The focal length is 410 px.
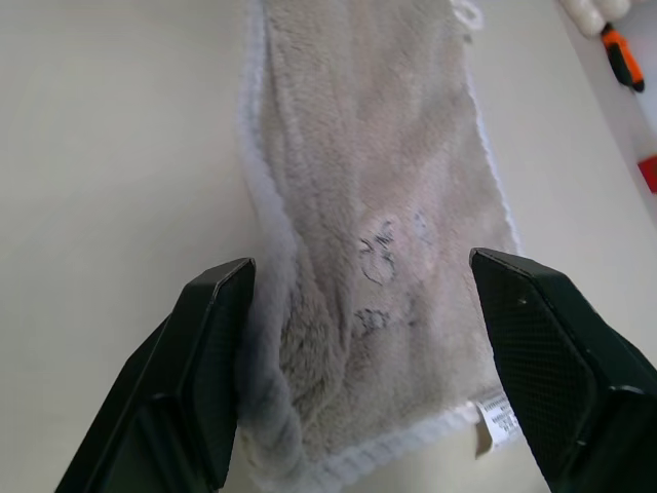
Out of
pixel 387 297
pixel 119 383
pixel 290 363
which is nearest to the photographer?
pixel 119 383

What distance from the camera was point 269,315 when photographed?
83 mm

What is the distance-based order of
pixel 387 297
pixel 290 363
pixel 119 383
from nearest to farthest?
pixel 119 383
pixel 290 363
pixel 387 297

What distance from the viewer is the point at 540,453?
0.233 ft

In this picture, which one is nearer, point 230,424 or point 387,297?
point 230,424

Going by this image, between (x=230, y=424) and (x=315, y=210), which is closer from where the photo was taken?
(x=230, y=424)

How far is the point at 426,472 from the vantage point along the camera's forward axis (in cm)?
13.0

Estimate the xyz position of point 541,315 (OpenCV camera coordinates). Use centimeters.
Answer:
(3.7, 1.2, 6.9)

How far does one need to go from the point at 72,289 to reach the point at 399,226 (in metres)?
0.101

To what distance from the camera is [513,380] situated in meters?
0.080

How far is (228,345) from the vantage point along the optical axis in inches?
2.85

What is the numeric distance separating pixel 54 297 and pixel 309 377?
0.216 ft

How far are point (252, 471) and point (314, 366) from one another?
0.081 feet

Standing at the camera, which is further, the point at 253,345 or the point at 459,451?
the point at 459,451

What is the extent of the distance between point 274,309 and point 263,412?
0.020 meters

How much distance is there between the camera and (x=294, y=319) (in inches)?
3.55

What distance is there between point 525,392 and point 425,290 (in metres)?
0.072

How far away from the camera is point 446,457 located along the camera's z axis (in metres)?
0.140

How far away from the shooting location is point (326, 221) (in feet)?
0.375

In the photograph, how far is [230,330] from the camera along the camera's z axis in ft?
0.241

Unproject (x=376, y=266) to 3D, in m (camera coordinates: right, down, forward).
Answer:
(0.017, 0.006, 0.129)

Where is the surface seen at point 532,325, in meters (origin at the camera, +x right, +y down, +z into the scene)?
(0.037, 0.014, 0.072)
